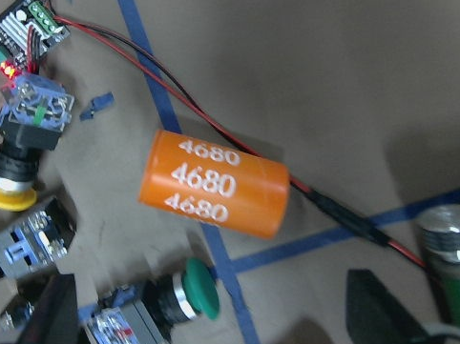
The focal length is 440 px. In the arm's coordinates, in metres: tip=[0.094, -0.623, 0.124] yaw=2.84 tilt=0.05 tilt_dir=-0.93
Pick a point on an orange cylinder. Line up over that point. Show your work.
Orange cylinder: pixel (216, 184)
Where the gripper would land: (203, 213)
Offset right in the picture: about 0.006 m
Offset up in the picture: about 0.017 m
Picture right, in the arm's axes = (cos(yaw), sin(yaw)) = (cos(2.84), sin(2.84)) = (-0.955, 0.297)
Picture up, in the arm's axes = (-sin(yaw), cos(yaw)) = (-0.297, -0.955)
Move = offset right * picture right + offset up * picture up = 0.006 * (-0.955, 0.297) + 0.017 * (-0.297, -0.955) = (-0.011, -0.014) m
Goal = tip + move = (0.094, -0.623) + (-0.011, -0.014) = (0.083, -0.637) m
Distance to move = sqrt((-0.011)^2 + (-0.014)^2) = 0.018 m
Already lined up (within 0.02 m)? 0.018 < 0.02, so yes
